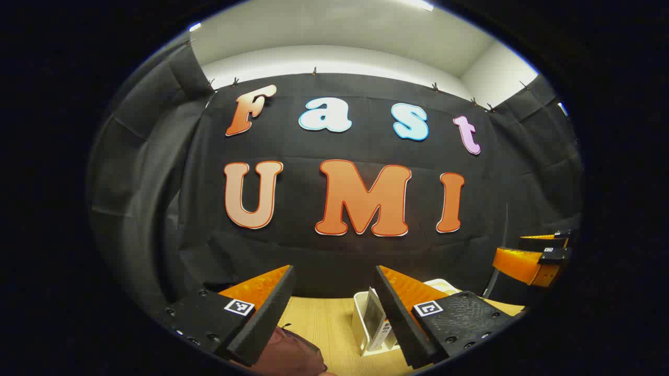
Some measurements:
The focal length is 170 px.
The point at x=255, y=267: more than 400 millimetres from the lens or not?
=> yes
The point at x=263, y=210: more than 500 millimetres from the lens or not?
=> yes
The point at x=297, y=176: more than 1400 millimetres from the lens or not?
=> no
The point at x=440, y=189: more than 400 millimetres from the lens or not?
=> yes
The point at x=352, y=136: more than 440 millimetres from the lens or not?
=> yes
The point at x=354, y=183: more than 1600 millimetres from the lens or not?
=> no
